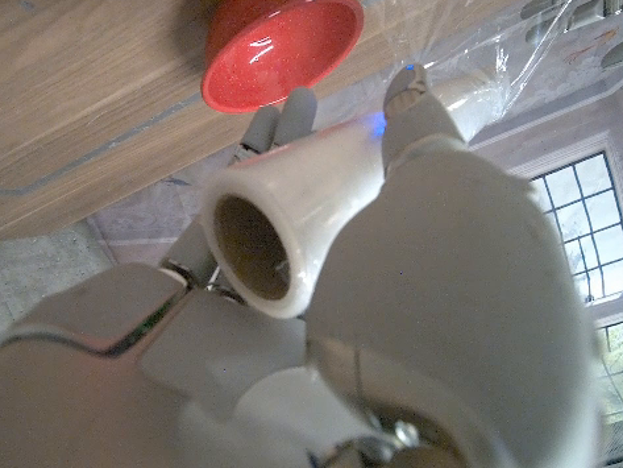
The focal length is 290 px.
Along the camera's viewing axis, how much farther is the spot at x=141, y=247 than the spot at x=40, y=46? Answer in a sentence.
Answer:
The spot at x=141, y=247 is 47 cm farther back.
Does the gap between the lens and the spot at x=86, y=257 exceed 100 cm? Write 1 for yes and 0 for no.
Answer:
0
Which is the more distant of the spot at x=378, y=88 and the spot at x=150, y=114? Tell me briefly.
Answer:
Probably the spot at x=378, y=88.
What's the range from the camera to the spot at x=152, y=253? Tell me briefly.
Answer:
Approximately 68 cm.
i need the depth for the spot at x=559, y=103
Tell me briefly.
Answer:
Depth: 60 cm.
